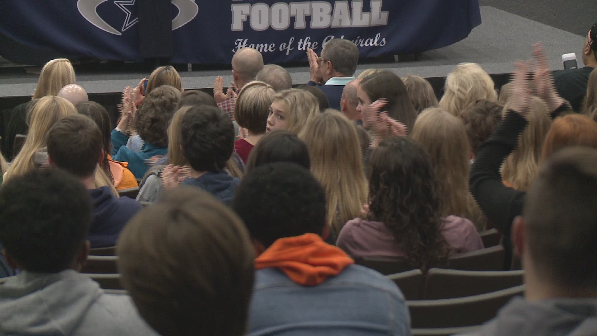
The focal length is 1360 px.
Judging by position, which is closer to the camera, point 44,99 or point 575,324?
point 575,324

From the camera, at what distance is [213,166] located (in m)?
5.27

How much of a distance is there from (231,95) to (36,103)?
2943mm

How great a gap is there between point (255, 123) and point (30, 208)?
425 centimetres

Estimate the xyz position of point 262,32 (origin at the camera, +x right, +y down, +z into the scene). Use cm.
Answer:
(-36, -133, 1337)

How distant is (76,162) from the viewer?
193 inches

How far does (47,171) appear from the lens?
3.04m

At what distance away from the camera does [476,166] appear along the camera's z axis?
3674 millimetres

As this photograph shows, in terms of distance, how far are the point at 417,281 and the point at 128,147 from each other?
4282 mm

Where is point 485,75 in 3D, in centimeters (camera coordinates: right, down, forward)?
(112, -55, 811)

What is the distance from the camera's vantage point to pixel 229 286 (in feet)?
6.77

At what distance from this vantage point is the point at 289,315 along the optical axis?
8.78ft

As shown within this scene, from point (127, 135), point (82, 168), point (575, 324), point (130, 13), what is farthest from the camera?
point (130, 13)

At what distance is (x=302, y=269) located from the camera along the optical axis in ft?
8.91

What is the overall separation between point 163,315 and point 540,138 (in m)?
3.74

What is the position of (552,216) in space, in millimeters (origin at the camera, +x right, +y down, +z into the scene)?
(386, 73, 2066)

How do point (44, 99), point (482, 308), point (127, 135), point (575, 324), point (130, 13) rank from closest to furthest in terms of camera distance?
1. point (575, 324)
2. point (482, 308)
3. point (44, 99)
4. point (127, 135)
5. point (130, 13)

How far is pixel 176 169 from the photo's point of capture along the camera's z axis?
546 centimetres

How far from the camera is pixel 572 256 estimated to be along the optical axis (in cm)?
205

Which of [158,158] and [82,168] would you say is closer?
[82,168]

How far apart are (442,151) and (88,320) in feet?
9.20

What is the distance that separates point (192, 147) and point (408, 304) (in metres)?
1.86

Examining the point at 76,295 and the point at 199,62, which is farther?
the point at 199,62
